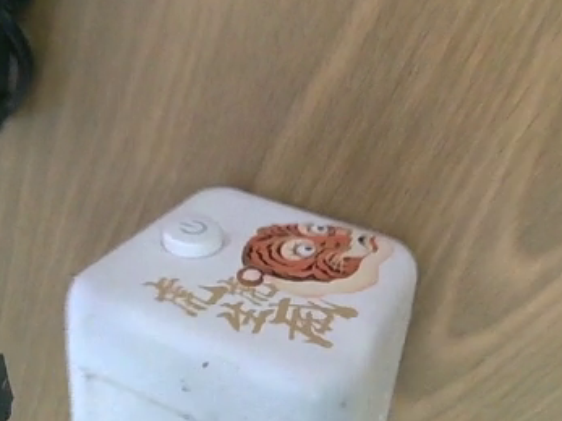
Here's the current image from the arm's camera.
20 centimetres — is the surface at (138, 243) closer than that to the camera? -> yes
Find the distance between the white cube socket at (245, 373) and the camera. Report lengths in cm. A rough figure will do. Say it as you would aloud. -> ten centimetres
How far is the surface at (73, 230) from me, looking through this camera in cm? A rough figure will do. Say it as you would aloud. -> nineteen centimetres
